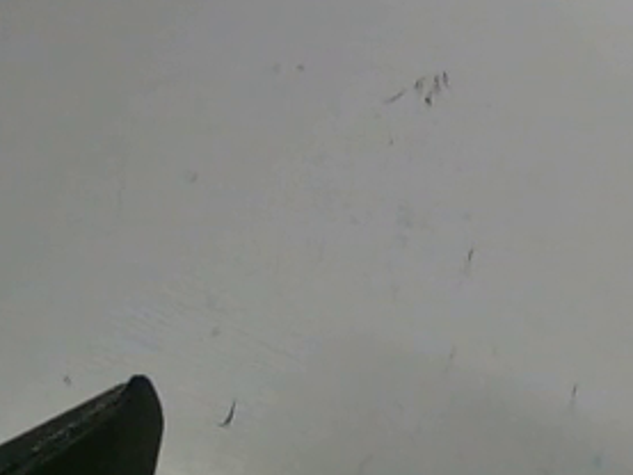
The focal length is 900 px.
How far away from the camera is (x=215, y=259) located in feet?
1.409

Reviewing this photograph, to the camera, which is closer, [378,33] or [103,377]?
[103,377]

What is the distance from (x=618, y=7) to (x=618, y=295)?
0.654 ft

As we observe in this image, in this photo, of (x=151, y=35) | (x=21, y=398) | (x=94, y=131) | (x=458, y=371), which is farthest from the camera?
(x=151, y=35)

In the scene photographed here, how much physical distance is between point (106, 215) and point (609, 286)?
251 millimetres

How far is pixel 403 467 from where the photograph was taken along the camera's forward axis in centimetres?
39.5

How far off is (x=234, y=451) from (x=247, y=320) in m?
0.061

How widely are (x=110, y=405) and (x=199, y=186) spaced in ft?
1.032

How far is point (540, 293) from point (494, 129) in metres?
0.099

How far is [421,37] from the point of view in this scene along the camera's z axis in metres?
0.509

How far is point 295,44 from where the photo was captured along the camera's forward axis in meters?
0.494

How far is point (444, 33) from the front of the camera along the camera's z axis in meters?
0.514

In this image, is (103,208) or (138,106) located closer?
(103,208)

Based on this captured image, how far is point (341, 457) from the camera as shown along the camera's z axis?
1.291ft

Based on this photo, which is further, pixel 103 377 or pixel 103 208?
pixel 103 208

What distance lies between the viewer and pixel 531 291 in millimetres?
445

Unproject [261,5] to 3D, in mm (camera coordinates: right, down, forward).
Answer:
(-28, -124, 502)

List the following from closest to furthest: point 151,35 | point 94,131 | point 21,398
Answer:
1. point 21,398
2. point 94,131
3. point 151,35

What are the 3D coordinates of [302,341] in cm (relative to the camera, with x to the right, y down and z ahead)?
(-0.6, 4.8, 41.6)

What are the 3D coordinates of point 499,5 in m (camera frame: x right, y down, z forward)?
(0.109, -0.137, 0.530)

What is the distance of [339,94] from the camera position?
1.585ft

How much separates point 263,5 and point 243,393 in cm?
21.9

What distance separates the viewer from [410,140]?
477 mm
